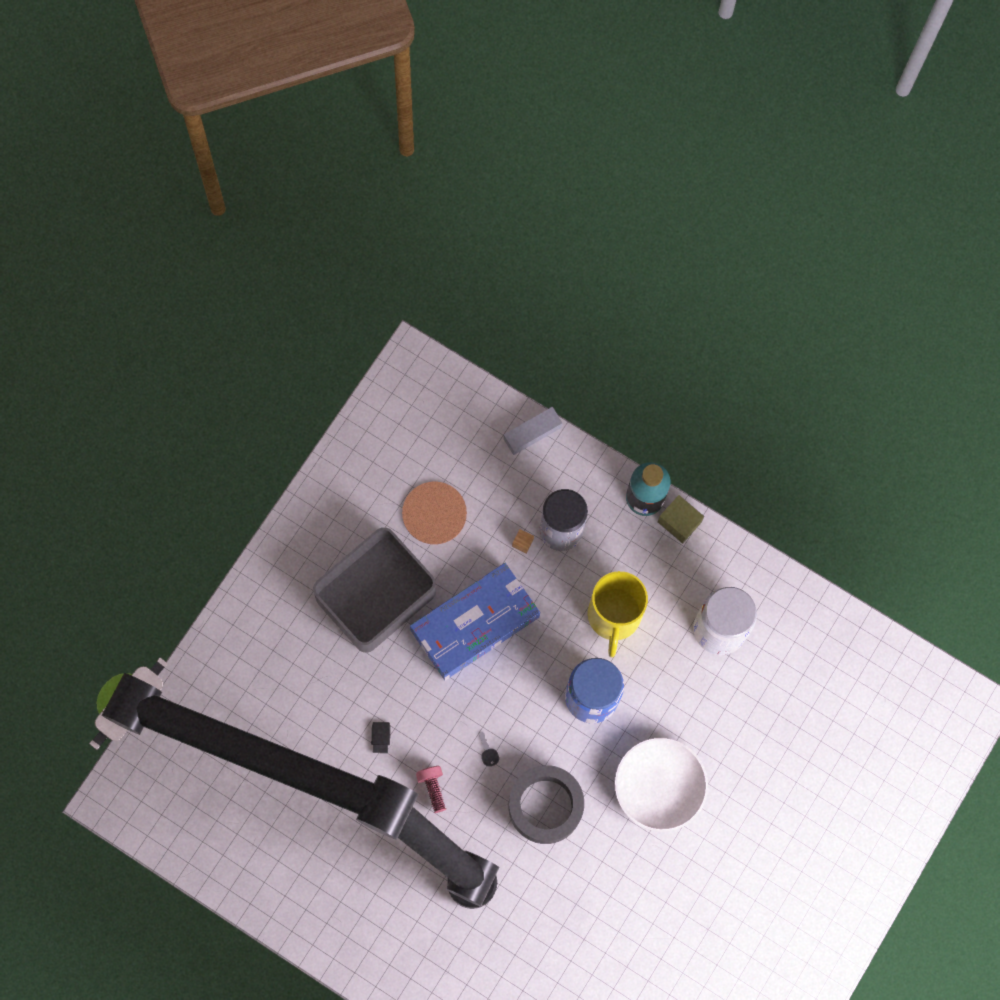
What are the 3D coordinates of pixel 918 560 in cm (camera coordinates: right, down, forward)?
(76.8, 11.1, 373.2)

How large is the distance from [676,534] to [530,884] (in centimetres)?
56.5

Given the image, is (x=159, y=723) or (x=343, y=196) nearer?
(x=159, y=723)

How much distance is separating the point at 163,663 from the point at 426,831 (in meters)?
0.449

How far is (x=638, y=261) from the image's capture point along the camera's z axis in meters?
3.874

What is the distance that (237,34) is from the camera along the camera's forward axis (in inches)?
136.75

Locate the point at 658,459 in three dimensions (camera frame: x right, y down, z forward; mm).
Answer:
(294, -75, 3772)

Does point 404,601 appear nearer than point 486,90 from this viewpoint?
Yes

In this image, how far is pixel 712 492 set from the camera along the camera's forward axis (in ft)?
12.329

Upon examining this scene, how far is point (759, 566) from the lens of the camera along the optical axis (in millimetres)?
3077

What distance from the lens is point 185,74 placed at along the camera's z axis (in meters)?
3.452

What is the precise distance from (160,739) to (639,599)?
28.97 inches

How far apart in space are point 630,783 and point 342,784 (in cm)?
65.4

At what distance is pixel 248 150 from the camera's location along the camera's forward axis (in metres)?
3.916

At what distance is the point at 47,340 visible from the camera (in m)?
3.807

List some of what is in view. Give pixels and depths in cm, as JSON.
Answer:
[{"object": "can", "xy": [563, 519], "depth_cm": 296.3}, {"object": "box", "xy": [475, 621], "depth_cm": 300.5}]

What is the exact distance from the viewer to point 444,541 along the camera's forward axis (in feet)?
10.080

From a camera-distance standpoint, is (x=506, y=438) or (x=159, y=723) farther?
(x=506, y=438)
